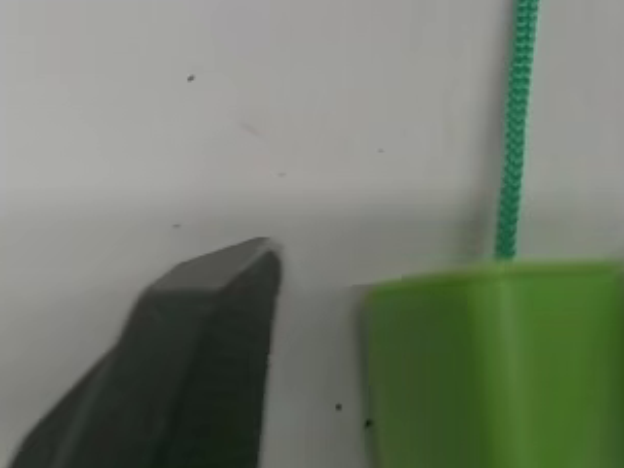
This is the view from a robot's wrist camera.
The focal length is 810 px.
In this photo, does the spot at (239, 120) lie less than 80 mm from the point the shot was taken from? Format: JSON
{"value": false}
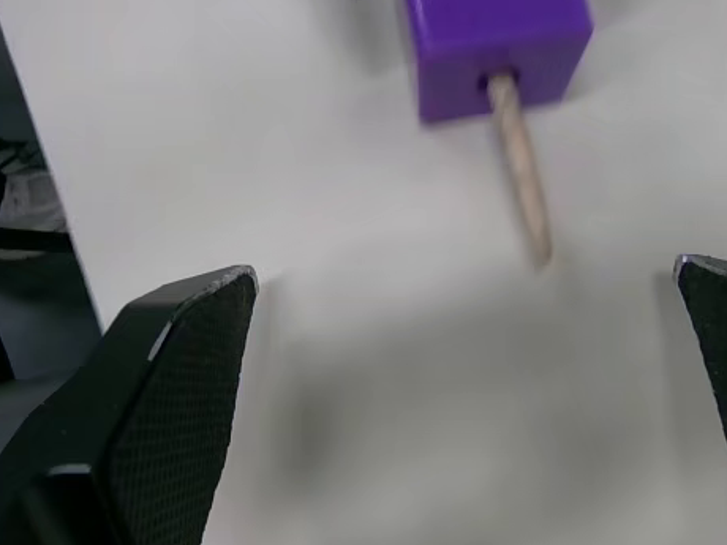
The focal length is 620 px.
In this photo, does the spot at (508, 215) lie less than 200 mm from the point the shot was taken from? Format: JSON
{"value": true}
